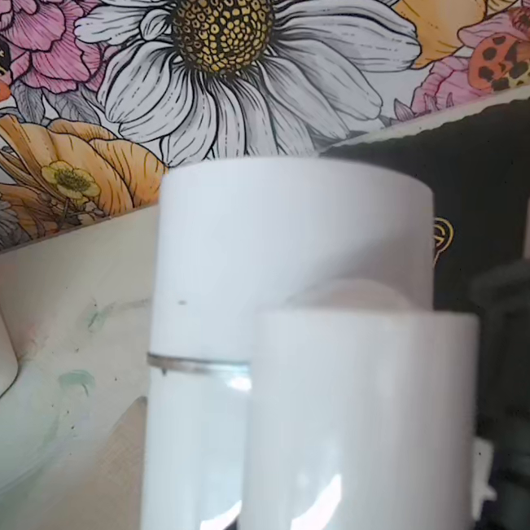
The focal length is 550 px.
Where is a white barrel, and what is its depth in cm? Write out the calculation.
Location: (354, 523)
Edge pixels: (243, 503), (470, 511)
Size in pixels = sqrt((470 - 243)^2 + (511 - 503)^2) = 227 px
True size: about 3.0 cm
Depth = focal length * true size / size in pixels = 550 * 3.0 / 227 = 7.3 cm
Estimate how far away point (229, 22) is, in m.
0.470
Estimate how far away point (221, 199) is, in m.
0.091
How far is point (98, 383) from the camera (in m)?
0.486
